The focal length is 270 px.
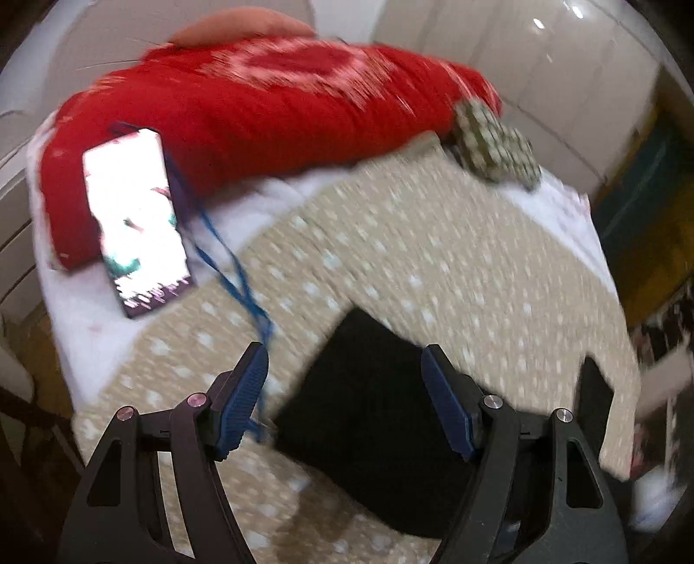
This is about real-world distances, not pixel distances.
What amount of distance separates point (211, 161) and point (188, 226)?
0.082m

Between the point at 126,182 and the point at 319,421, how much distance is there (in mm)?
247

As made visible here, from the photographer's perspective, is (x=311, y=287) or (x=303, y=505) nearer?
(x=303, y=505)

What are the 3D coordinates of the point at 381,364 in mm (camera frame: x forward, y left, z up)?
(196, -29, -61)

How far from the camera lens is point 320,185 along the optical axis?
0.344 metres

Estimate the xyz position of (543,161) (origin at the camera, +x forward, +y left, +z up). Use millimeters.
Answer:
(1445, -1518, 929)

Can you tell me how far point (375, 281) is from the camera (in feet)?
0.882

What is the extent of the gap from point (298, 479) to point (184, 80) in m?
0.456

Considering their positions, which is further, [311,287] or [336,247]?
[336,247]

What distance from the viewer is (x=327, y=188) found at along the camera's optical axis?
1.117 ft

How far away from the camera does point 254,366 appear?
0.100 meters

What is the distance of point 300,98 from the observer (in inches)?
11.45

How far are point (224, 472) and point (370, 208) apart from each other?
33.4 cm

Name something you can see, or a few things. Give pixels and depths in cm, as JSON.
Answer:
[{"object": "beige dotted quilt", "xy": [434, 260], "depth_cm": 32.2}, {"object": "lit phone", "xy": [134, 221], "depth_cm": 17.3}, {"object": "black pants", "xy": [368, 416], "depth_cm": 17.3}, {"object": "blue lanyard", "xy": [247, 297], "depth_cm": 22.2}, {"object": "red bolster", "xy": [269, 99], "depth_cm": 25.8}, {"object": "green dotted pillow", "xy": [495, 143], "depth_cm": 50.6}]

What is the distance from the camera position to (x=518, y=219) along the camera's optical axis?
0.483 m

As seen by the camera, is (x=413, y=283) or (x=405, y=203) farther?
(x=405, y=203)

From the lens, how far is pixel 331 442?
0.521 feet

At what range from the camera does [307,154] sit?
32.9 centimetres
